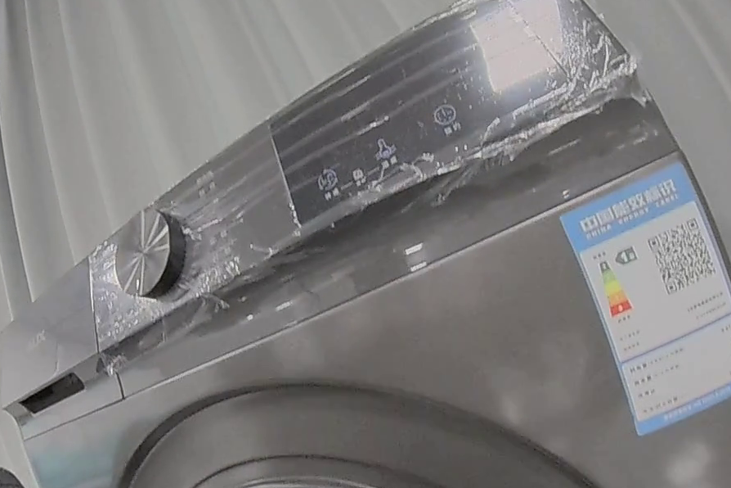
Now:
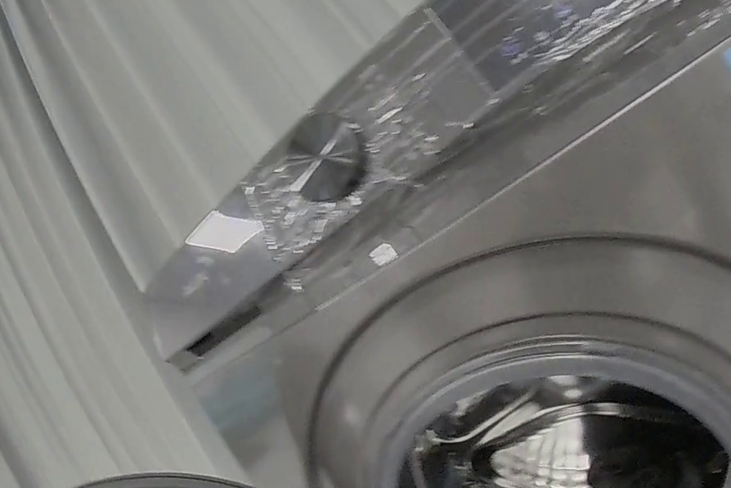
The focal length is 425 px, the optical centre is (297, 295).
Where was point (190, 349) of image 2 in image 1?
[24, 403]
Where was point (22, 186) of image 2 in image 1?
out of view
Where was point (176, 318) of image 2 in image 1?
[18, 369]
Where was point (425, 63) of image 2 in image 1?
[250, 181]
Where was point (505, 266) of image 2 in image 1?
[293, 401]
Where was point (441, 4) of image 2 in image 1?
[281, 124]
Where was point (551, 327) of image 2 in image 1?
[334, 471]
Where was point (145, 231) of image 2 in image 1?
[54, 262]
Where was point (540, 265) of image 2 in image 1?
[327, 408]
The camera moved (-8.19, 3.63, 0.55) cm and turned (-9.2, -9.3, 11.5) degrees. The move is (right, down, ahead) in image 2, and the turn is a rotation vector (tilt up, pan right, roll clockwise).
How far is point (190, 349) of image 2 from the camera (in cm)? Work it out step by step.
Same point in image 1: (24, 403)
Lens distortion: too large to triangulate
Depth by eye: about 42.9 cm
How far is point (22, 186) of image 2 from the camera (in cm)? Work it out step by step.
Same point in image 1: out of view, so can't triangulate
Depth by eye: about 160.4 cm
